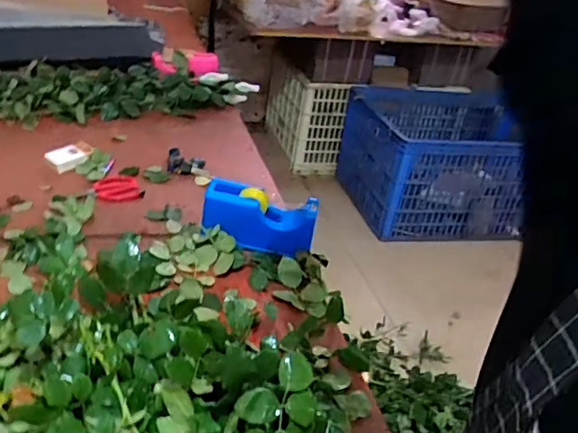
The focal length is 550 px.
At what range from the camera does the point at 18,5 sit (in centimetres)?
207.9

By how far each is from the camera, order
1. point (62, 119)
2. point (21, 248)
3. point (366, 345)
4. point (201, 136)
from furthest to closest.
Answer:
point (366, 345), point (201, 136), point (62, 119), point (21, 248)

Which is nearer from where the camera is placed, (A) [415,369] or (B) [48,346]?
(B) [48,346]

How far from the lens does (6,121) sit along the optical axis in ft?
4.368

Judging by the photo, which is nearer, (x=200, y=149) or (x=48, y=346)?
(x=48, y=346)

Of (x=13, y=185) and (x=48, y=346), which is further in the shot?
(x=13, y=185)

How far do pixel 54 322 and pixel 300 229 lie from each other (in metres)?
0.429

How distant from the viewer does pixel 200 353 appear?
24.68 inches

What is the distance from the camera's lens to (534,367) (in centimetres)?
25.2

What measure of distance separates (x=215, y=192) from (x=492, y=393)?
2.350 feet

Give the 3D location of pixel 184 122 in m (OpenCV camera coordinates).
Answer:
(-0.311, -0.279, 1.611)

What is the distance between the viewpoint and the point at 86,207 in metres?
0.988

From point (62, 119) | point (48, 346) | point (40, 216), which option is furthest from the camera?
point (62, 119)

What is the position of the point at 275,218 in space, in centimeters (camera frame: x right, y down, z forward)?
(-2.5, 0.4, 97.5)

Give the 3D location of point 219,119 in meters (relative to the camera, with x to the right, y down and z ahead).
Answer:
(-0.213, -0.300, 1.671)

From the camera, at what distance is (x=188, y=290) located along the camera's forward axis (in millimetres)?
845

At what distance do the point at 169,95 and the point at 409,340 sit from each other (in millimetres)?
1313

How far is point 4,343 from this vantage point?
0.689 m

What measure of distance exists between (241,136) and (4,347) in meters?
0.898

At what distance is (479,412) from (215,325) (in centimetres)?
44.5

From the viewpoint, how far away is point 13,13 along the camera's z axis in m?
2.053

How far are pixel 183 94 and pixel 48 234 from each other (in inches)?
32.24

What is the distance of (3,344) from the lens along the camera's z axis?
686 mm
